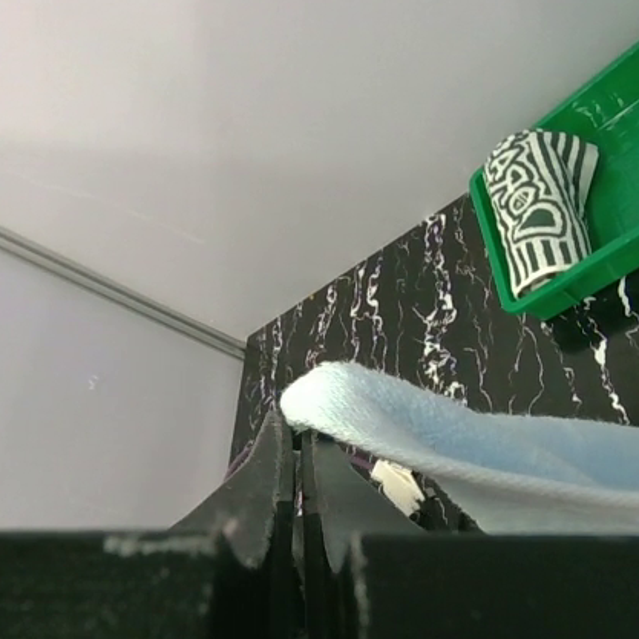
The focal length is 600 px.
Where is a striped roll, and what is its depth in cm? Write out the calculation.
Position in the image: (541, 201)
Endpoints: (496, 222), (586, 198)
Size in the image = √((586 - 496)² + (222 - 198)²) = 93 px
Actual size ≈ 10.3 cm
Depth = focal length · actual size / size in the image = 600 · 10.3 / 93 = 66.5 cm
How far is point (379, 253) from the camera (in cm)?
101.4
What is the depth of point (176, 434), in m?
1.135
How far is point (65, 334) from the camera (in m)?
1.064
